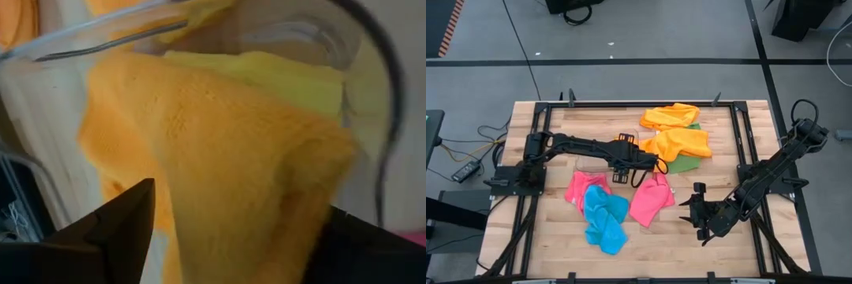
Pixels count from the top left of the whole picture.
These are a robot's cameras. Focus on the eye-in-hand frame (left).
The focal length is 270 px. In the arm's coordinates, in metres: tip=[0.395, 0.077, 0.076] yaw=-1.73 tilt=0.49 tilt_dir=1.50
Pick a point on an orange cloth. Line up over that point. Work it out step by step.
Orange cloth: at (240, 161)
Where the gripper would land: (217, 194)
Offset right in the image ≈ 0.014 m
Offset up in the image ≈ 0.025 m
Image right, in the arm's axes = (cos(yaw), sin(yaw)) = (cos(-1.73), sin(-1.73)) = (-0.159, -0.987)
Image up, in the arm's axes = (-sin(yaw), cos(yaw)) = (0.987, -0.159)
Move = offset right × image right + offset up × image up = 0.014 × (-0.159, -0.987) + 0.025 × (0.987, -0.159) = (0.022, -0.018) m
Goal = tip + move = (0.395, 0.077) + (0.022, -0.018) = (0.417, 0.059) m
Length of the move = √(0.022² + (-0.018)²) = 0.028 m
Already lined up (within 0.02 m)? 0.028 ≥ 0.02, so no
